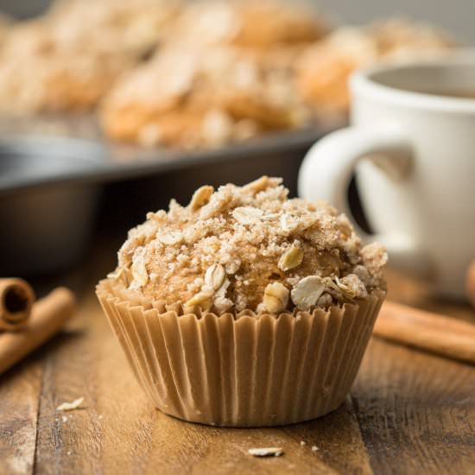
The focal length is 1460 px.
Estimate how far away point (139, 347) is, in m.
0.355
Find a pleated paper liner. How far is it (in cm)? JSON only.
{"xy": [242, 357], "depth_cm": 34.5}
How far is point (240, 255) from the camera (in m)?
0.347
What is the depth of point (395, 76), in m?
0.479
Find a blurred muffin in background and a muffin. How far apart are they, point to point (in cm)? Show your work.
Blurred muffin in background: pixel (201, 98), depth ≈ 53.6 cm
Muffin: pixel (244, 306), depth ≈ 34.3 cm
Gap in the image plane ≈ 6.9 cm
Depth gap = 53.6 − 34.3 = 19.3 cm
Total distance = √(gap in the image plane² + depth gap²) = √(6.9² + 19.3²) = 20.5 cm
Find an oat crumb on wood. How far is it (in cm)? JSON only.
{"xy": [266, 452], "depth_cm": 34.2}
